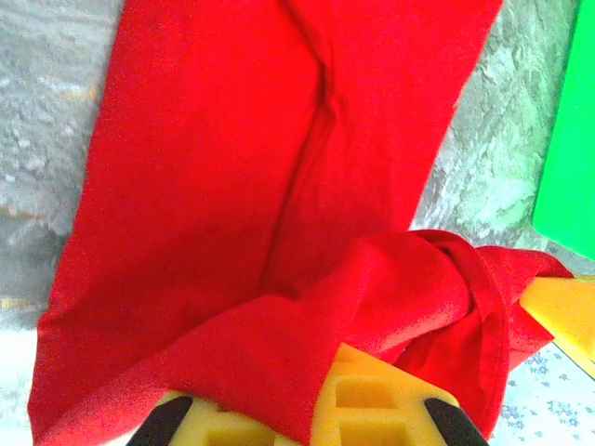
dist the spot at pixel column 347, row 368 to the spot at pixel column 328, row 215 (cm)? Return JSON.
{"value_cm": 15.1}
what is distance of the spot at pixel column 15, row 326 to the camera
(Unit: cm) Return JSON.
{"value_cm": 14.3}
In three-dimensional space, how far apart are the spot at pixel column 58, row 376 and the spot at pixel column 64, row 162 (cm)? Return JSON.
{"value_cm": 8.9}
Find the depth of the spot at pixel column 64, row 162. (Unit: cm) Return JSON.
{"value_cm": 13.6}
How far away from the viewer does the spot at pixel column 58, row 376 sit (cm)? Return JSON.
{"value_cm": 15.1}
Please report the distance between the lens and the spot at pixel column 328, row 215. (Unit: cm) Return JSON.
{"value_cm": 22.1}
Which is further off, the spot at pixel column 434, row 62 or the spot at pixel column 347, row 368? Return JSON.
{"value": "spot at pixel column 434, row 62"}
